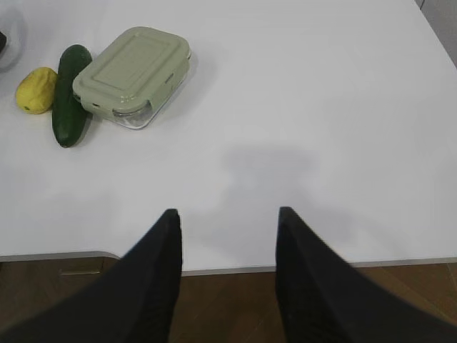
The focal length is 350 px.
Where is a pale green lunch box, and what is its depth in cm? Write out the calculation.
Position in the image: (127, 83)
Edge pixels: (97, 114), (176, 36)
Apparent size = √((176 − 97)² + (114 − 36)²) = 111 px
Actual size ≈ 14.0 cm
Distance = focal length × actual size / apparent size = 350 × 14.0 / 111 = 44.1 cm
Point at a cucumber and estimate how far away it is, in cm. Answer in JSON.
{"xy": [68, 113], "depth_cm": 41.5}
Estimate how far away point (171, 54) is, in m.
0.43
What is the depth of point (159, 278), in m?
0.09
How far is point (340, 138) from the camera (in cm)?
41.5
